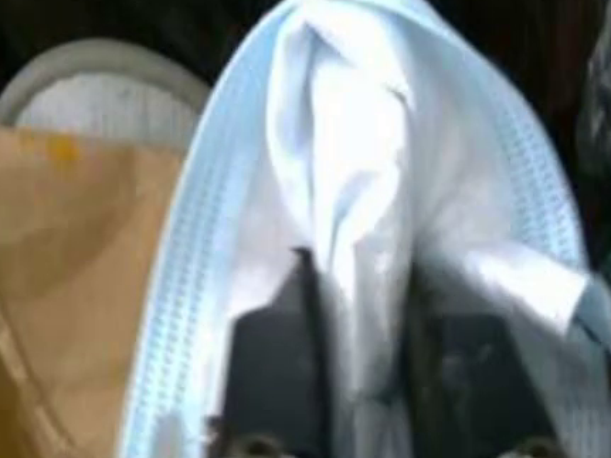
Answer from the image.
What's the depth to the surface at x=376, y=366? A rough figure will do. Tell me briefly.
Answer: About 4 inches from the camera.
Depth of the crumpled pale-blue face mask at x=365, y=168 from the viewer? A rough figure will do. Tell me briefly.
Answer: Approximately 5 inches.
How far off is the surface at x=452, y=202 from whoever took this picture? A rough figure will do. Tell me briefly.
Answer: Close to 5 inches.
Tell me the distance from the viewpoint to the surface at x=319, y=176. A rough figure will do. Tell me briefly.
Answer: Depth: 5 inches.
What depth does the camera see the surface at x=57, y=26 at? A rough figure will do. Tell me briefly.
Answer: 9 inches or so.
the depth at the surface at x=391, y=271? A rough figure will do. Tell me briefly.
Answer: Roughly 5 inches from the viewpoint.
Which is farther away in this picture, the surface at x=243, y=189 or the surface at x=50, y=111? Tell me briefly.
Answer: The more distant is the surface at x=50, y=111.
